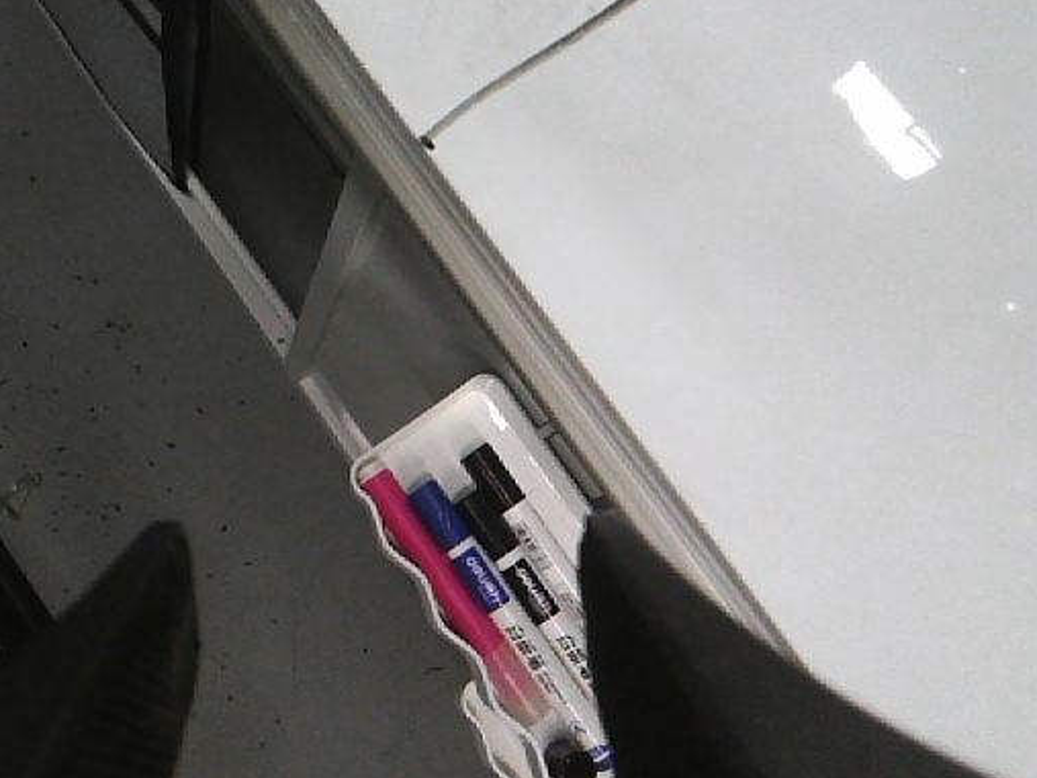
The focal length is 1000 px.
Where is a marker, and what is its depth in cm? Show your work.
Pixel: (522, 697)
Endpoints: (366, 466), (539, 722)
Apparent span = sqrt((539 - 366)**2 + (722 - 466)**2) = 309 px
Real span ~ 13.4 cm
Depth = focal length * real span / apparent span = 1000 * 13.4 / 309 = 43.4 cm
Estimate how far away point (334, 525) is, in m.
1.117
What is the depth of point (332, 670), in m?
1.067
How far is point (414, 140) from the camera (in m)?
0.334
